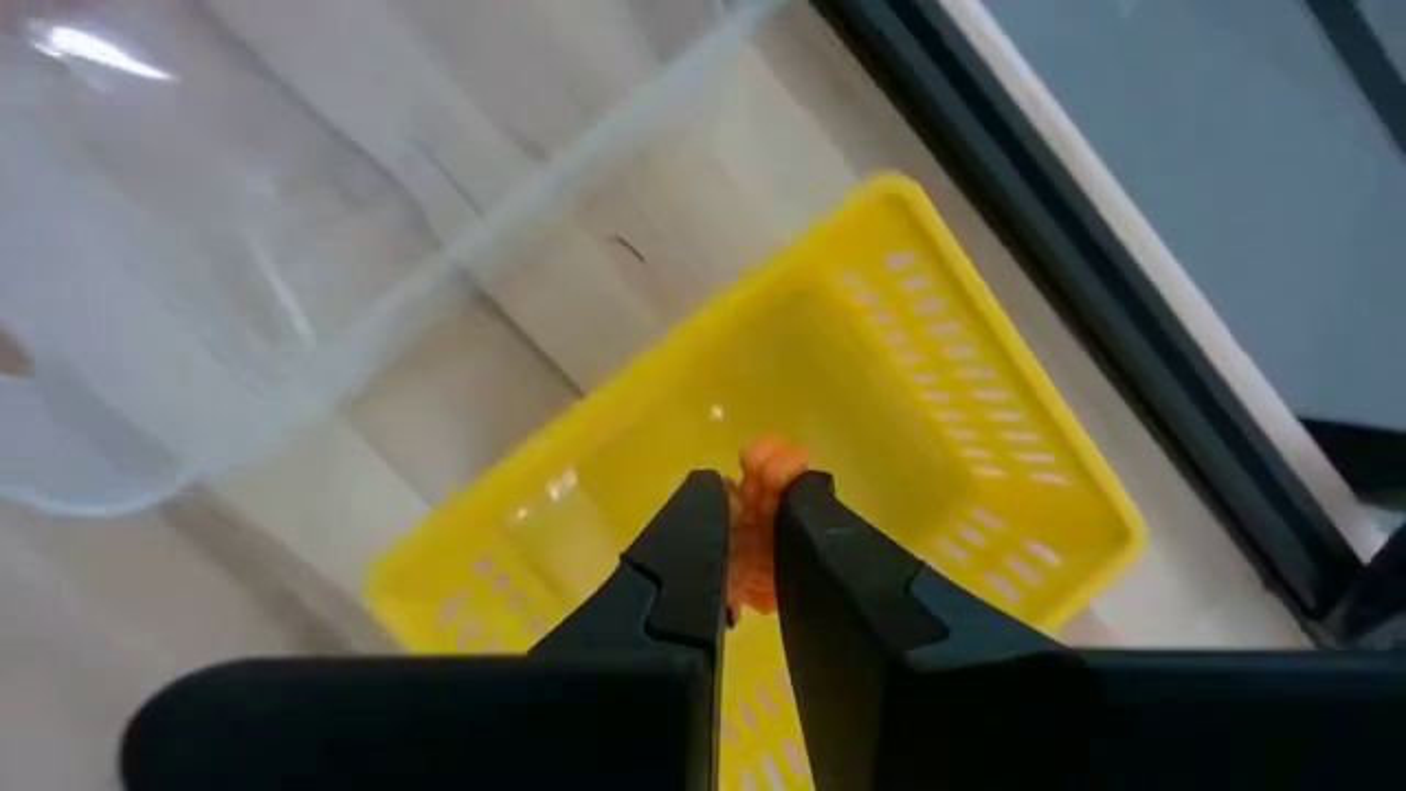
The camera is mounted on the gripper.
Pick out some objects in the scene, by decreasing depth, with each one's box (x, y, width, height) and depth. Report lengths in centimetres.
- yellow plastic basket: [369, 176, 776, 613], 21.4 cm
- clear plastic container: [0, 0, 778, 514], 19.6 cm
- black metal frame: [813, 0, 551, 644], 19.6 cm

